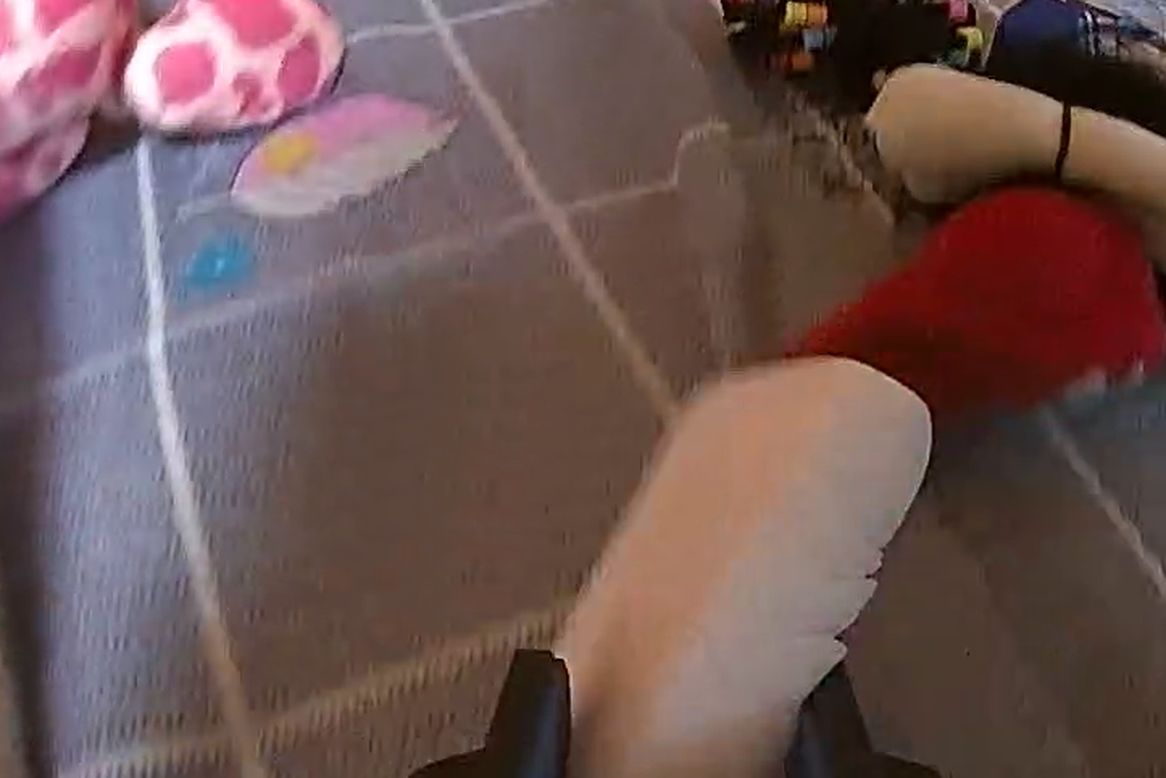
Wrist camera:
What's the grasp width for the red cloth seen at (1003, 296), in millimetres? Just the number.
44
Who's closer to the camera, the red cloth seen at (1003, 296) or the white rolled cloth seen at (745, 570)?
white rolled cloth
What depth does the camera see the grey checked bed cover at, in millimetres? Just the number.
208
